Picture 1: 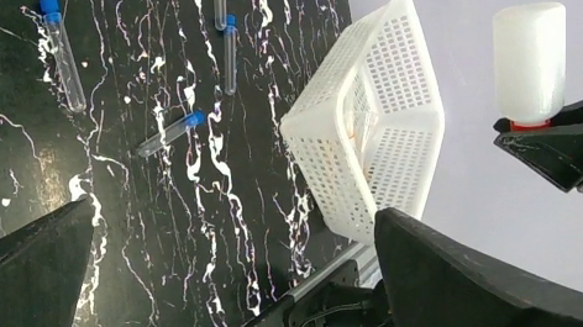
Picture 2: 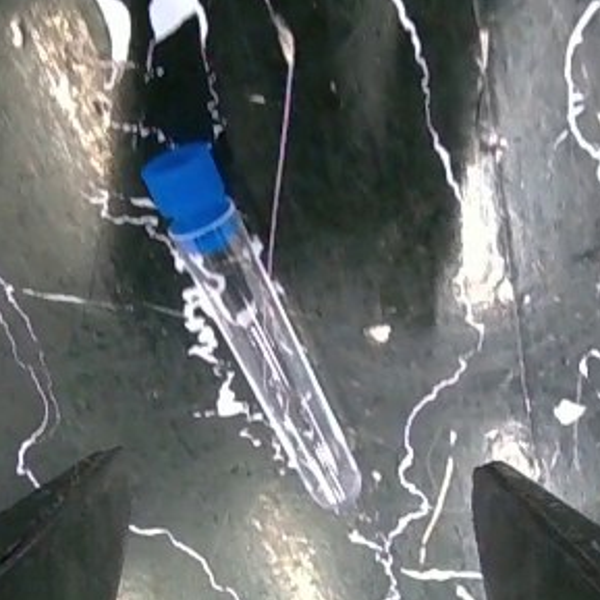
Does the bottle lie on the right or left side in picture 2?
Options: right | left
left
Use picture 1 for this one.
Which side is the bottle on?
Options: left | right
right
